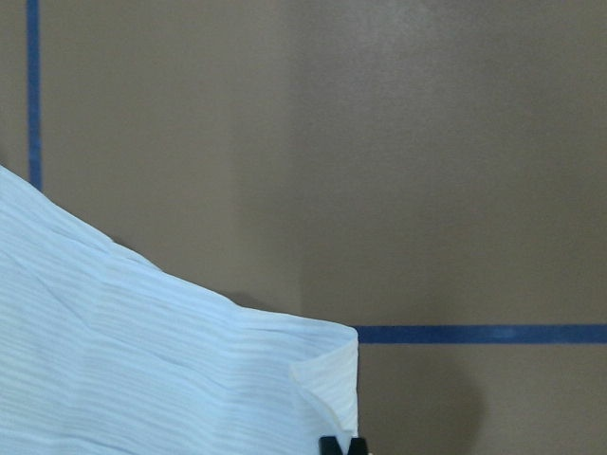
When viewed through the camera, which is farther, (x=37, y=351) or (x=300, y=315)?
(x=37, y=351)

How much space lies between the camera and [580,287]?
22.0 cm

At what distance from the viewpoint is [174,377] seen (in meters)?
0.257

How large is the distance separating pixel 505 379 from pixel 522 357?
1.4 cm

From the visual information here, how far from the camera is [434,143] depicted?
0.774 feet

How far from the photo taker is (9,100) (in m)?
0.293

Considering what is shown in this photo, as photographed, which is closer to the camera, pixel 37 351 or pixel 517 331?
pixel 517 331

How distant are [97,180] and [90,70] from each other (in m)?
0.071

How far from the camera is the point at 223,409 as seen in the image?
0.248m

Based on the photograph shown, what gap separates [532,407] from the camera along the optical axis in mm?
225

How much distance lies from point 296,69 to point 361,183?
77 mm

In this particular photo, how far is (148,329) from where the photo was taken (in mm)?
264

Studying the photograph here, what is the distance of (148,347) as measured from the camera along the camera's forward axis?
0.263m

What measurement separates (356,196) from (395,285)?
53mm

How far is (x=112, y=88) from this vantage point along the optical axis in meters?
0.277

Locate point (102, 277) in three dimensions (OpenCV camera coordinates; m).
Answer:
(-0.126, 0.032, 0.274)

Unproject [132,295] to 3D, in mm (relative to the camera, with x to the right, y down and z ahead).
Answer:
(-106, 42, 269)

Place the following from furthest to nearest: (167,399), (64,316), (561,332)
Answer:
(64,316) → (167,399) → (561,332)

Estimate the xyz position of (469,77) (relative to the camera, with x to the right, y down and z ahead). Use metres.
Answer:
(0.087, -0.079, 0.233)

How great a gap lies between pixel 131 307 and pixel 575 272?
24.8cm

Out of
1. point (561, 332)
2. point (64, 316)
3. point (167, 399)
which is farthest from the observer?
point (64, 316)

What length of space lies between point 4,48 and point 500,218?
1.092 ft

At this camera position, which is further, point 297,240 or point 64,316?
point 64,316
